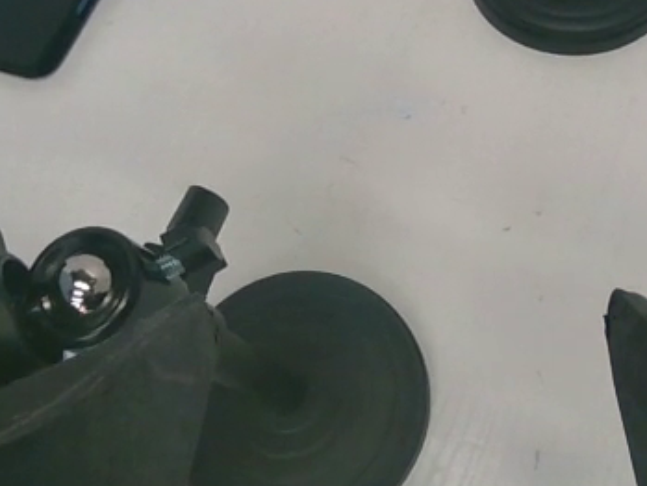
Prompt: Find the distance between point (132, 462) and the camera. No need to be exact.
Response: about 11 centimeters

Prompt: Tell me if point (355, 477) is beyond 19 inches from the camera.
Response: no

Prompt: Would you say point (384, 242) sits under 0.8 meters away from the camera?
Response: yes

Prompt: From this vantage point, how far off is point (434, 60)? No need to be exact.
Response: about 36 centimeters

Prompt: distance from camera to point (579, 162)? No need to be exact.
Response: about 33 centimeters

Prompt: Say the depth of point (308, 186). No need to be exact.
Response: about 35 centimeters

